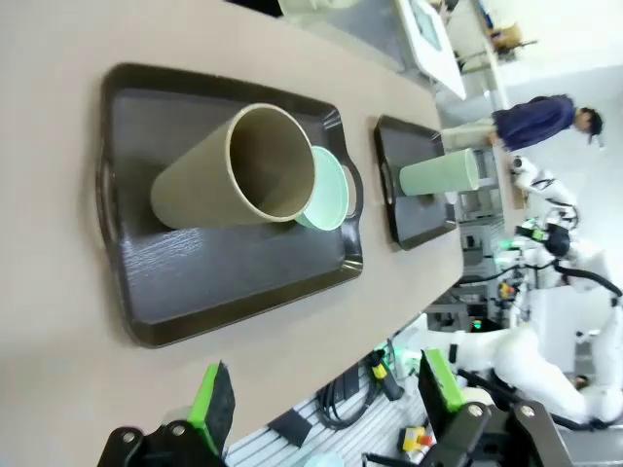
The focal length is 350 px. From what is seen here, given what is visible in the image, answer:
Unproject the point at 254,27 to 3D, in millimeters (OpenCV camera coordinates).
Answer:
(-84, -321, 466)

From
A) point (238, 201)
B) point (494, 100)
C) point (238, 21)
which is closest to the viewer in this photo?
point (238, 201)

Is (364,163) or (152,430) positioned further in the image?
(364,163)

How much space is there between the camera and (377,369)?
83.7 centimetres

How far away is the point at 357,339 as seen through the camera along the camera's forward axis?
59.2cm

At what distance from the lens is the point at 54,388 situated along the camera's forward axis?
24.1 cm

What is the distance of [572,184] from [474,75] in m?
2.170

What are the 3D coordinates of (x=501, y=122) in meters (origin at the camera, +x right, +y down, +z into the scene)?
(1.377, -0.841, 2.185)

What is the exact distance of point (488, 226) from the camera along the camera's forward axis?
223.2 centimetres

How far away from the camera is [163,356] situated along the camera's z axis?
0.332 metres

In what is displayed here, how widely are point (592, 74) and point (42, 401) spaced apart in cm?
444.4

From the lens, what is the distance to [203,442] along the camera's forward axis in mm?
85

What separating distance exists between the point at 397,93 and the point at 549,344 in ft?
7.148

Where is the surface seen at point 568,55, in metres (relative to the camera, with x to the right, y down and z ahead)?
(2.767, -1.958, 2.665)

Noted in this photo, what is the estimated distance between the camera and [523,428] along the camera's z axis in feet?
0.253

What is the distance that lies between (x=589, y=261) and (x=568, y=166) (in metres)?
4.329

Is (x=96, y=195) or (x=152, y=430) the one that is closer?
(x=96, y=195)

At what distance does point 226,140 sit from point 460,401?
195 millimetres

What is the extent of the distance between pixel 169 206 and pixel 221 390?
22.5cm

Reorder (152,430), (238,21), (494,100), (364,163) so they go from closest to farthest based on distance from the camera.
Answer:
(152,430) → (238,21) → (364,163) → (494,100)

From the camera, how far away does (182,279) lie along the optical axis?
358 millimetres

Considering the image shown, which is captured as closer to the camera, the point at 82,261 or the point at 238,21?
the point at 82,261

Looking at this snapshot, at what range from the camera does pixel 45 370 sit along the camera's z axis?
0.777 ft
